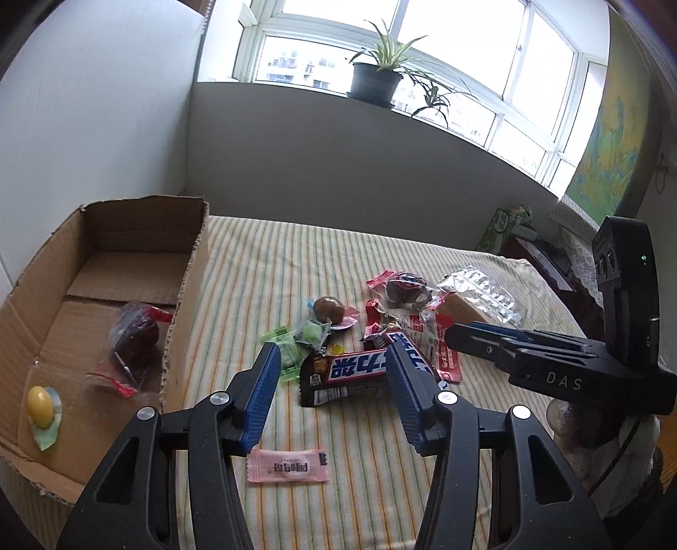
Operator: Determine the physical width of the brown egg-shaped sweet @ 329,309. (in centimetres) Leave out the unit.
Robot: 2.8
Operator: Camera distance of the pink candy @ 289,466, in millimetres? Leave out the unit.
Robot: 124
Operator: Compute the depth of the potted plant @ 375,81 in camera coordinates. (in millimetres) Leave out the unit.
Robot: 542
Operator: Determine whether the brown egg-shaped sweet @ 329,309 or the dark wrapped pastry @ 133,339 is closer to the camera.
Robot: dark wrapped pastry
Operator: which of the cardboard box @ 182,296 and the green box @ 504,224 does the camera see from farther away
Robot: green box
